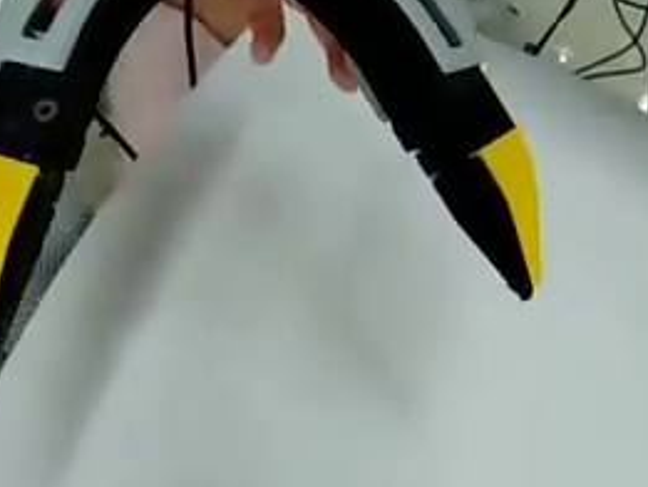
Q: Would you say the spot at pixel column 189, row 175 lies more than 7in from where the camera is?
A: Yes.
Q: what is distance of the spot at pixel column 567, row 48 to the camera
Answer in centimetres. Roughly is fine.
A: 198cm.
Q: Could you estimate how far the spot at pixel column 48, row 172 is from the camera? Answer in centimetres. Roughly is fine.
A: 11cm.
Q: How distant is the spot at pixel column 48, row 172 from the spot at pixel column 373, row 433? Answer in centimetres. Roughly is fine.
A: 14cm.
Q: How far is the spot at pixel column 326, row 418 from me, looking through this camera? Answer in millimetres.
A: 185mm.
